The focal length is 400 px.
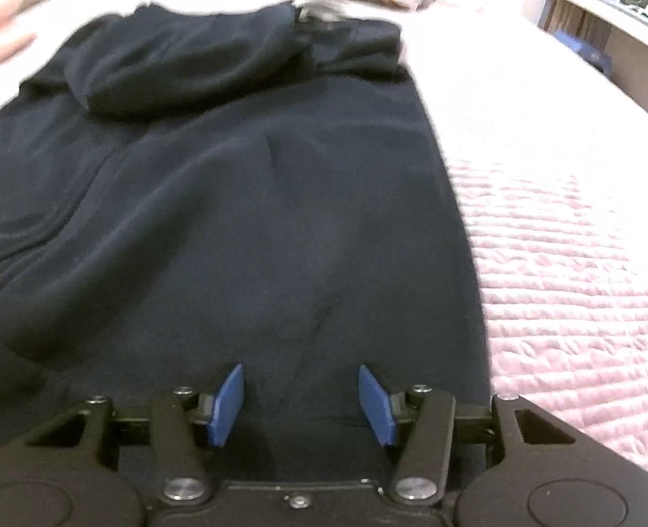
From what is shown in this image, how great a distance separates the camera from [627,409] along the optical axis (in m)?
0.16

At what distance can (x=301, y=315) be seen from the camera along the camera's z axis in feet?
0.60

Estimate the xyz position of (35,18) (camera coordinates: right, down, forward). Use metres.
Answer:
(-0.920, -0.822, 0.839)

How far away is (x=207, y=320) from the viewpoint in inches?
6.97

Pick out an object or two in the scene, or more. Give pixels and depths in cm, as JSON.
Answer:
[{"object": "dark hoodie", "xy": [212, 203], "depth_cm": 22.4}, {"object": "pink bed cover", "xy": [579, 290], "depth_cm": 21.9}]

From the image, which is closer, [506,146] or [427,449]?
[427,449]

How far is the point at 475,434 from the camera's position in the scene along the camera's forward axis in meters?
0.08

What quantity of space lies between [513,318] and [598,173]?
252 mm

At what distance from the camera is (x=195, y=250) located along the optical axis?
20.3 centimetres

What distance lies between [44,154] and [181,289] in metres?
0.22

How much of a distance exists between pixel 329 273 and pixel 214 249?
0.205 ft

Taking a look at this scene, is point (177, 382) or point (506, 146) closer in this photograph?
point (177, 382)

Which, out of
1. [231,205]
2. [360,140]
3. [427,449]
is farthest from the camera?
[360,140]

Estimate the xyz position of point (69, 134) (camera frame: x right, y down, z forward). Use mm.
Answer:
(-231, -121, 294)

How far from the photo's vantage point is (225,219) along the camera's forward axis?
21.9cm

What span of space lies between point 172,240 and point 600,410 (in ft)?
0.83

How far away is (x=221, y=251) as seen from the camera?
204 millimetres

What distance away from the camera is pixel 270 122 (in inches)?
11.71
